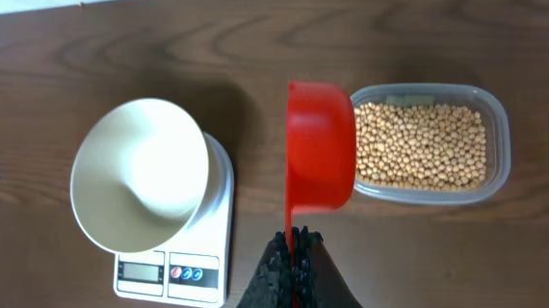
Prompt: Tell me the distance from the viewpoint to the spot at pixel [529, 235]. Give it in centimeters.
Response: 32.5 cm

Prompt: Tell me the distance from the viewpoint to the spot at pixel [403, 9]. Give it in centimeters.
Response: 41.4 cm

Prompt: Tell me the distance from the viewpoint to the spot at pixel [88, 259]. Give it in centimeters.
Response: 44.5 cm

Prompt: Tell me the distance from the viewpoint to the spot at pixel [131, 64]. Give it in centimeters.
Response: 50.3 cm

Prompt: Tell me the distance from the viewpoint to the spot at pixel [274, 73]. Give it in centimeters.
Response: 43.8 cm

